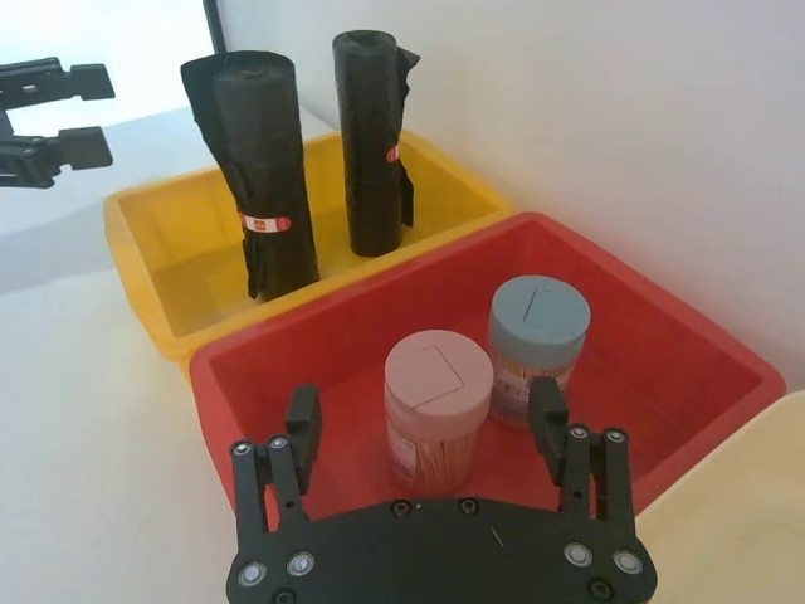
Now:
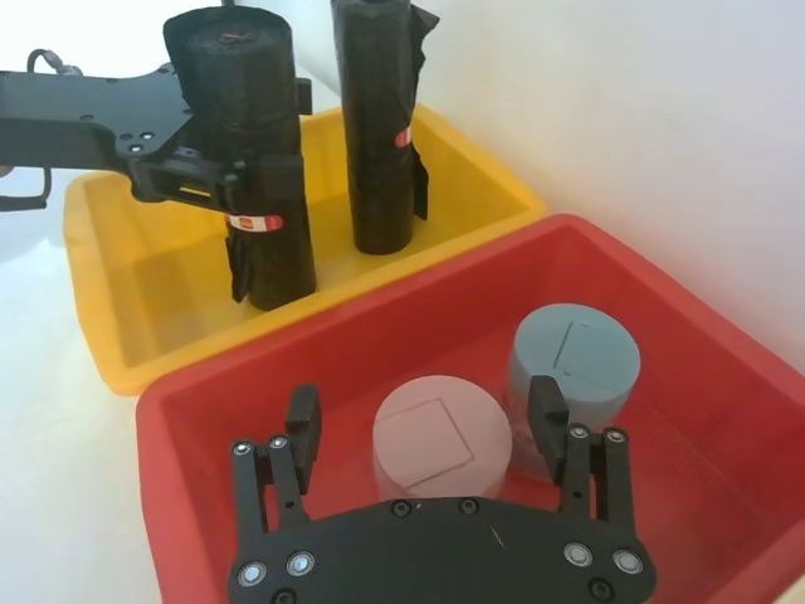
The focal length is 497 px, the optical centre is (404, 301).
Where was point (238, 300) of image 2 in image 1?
[253, 296]
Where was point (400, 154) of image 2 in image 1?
[390, 168]
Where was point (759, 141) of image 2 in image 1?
[672, 146]
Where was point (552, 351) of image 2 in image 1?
[522, 310]
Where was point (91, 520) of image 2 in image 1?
[138, 477]
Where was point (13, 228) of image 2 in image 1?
[41, 243]
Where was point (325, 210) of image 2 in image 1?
[323, 222]
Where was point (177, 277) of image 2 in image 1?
[196, 280]
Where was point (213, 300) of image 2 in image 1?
[229, 297]
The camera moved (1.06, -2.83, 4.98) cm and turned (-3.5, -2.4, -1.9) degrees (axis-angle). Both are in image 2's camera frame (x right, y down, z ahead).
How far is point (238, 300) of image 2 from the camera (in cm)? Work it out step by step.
Match in image 1: (253, 296)
Lens distortion: small
Without the rotation = (253, 296) rotated by (3.5, 2.4, 1.9) degrees = (276, 261)
Shift in y = 261 - 300 = -39 px
Pixels from centre = 261 - 301 = -40 px
Depth = (focal length * move down - pixels from centre * move ahead) / shift = (497 * (-2.83) - (-40) * 4.98) / (-39) = (-1406.51 - (-199.2)) / (-39) = -1207.31 / (-39) = 31.0 cm
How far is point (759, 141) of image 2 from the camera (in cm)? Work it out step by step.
Match in image 1: (672, 146)
Lens distortion: small
Without the rotation = (672, 146) rotated by (3.5, 2.4, 1.9) degrees = (711, 118)
Shift in x = 711 - 759 = -48 px
Pixels from centre = 711 - 404 = 307 px
Depth = (focal length * move right - pixels from centre * move ahead) / shift = (497 * 1.06 - 307 * 4.98) / (-48) = (526.82 - 1528.86) / (-48) = -1002.04 / (-48) = 20.9 cm
